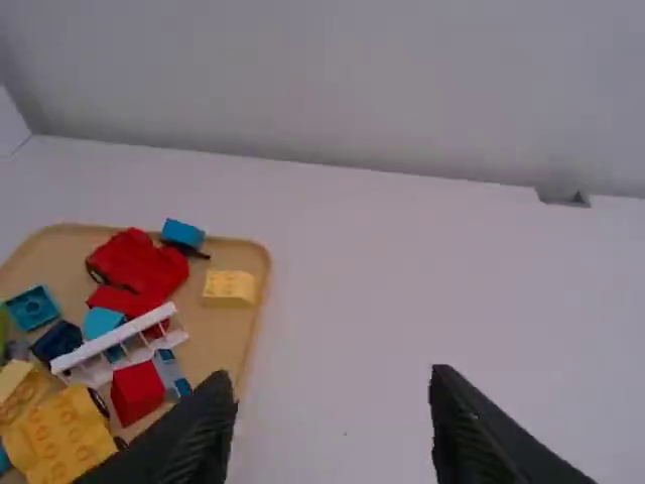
- camera depth of the wooden tray at pixel <254, 304>: 38.5cm.
- camera range to the point at <590, 351>: 36.8cm.
- the light yellow brick at pixel <230, 287> observed depth: 37.6cm.
- the red block at pixel <137, 391> camera depth: 29.8cm.
- line length the yellow wheeled block at pixel <63, 437> to the light yellow brick at pixel <230, 287>: 16.7cm.
